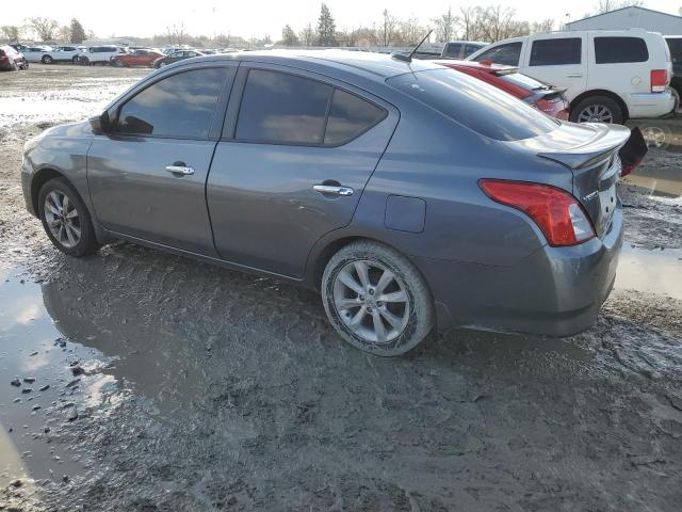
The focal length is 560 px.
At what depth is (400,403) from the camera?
2.90 meters

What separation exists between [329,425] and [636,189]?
6.05m

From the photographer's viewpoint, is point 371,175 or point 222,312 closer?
point 371,175

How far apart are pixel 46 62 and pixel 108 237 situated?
51605 mm

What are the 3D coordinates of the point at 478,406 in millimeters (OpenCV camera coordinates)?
(705, 770, 2871)

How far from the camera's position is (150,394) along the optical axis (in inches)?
118

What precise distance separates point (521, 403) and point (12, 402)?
2.65 meters

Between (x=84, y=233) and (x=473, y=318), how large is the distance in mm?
3286

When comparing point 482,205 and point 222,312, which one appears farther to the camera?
point 222,312

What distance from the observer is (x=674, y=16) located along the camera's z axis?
1736 inches

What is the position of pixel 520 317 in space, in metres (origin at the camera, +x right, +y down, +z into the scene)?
(0.90, 0.31, 2.83)

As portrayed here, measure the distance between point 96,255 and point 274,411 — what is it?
9.13 feet

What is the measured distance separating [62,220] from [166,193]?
146 centimetres

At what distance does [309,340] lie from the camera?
3500 millimetres

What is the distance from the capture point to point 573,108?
10.6 metres

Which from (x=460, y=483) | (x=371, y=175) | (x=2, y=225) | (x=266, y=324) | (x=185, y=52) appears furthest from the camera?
(x=185, y=52)

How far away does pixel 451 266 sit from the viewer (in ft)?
9.44

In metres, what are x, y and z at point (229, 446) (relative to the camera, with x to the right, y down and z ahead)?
(-0.52, 0.88, 2.61)

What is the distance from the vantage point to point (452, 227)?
2.81m

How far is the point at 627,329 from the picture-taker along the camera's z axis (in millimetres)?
3592

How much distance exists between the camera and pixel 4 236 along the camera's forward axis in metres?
5.39

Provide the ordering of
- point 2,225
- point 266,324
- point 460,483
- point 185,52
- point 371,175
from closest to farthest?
point 460,483 → point 371,175 → point 266,324 → point 2,225 → point 185,52

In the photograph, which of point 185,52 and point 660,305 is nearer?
point 660,305
